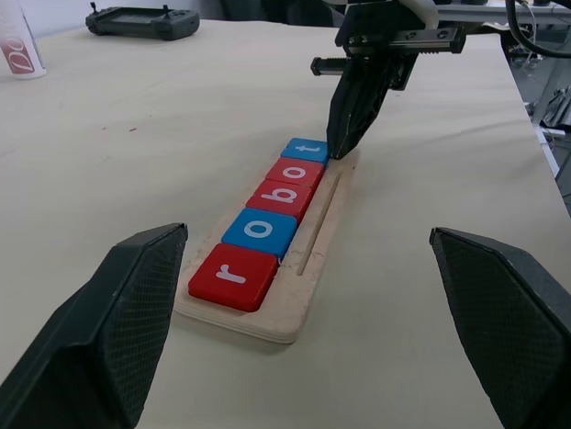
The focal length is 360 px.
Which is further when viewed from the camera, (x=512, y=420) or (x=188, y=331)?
(x=188, y=331)

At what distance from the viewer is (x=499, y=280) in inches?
2.82

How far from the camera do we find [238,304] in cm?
15.4

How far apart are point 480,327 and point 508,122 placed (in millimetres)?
337

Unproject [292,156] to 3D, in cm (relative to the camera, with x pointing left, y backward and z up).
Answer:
(-0.5, -25.4, 4.0)

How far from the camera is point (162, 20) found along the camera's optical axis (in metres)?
0.59

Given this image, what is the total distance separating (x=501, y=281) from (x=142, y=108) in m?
0.37

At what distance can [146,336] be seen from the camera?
73 millimetres

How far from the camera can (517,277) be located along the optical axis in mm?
68

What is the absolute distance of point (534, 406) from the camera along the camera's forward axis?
6.2cm

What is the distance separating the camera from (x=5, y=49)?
43.9cm

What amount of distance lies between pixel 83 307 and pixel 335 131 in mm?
217

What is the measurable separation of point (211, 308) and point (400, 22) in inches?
8.16

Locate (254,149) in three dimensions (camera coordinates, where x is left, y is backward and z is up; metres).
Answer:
(0.024, -0.286, 0.051)

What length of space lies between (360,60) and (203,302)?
192 millimetres

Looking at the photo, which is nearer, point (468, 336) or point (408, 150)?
point (468, 336)

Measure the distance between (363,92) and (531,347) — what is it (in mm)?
215

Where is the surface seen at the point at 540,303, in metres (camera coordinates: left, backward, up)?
(-0.044, -0.062, -0.015)

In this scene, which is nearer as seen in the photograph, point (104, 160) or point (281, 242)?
point (281, 242)

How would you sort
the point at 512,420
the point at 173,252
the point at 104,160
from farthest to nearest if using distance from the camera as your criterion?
the point at 104,160, the point at 173,252, the point at 512,420

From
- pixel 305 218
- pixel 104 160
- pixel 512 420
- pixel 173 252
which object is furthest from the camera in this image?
pixel 104 160

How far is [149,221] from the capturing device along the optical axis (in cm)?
21.7

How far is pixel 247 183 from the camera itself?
0.806ft
